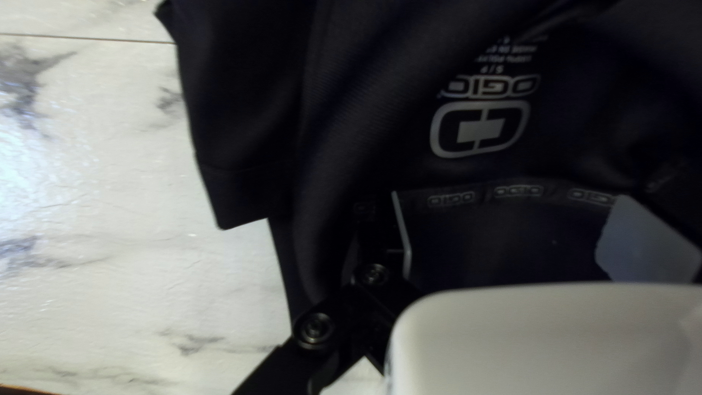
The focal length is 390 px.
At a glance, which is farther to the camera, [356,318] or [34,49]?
[34,49]

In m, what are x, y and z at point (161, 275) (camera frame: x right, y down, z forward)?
(-0.115, 0.049, 0.248)

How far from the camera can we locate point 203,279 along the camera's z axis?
245 millimetres

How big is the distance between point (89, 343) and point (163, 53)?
0.743ft

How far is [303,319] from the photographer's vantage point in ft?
0.316

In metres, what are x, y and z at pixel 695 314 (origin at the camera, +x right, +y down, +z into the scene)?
(0.067, 0.022, 0.073)

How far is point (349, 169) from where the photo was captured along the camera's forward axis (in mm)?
129

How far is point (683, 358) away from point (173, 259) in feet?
0.788

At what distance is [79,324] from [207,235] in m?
0.137

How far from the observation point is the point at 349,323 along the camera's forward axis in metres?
0.098

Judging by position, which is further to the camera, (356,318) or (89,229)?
(89,229)

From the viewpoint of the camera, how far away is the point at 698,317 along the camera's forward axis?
72 millimetres

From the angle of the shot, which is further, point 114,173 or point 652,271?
point 114,173

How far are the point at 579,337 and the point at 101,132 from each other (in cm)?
23.1

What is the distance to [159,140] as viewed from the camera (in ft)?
0.680

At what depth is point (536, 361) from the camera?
65mm

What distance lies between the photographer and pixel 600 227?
179 mm

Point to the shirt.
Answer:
[249,109]
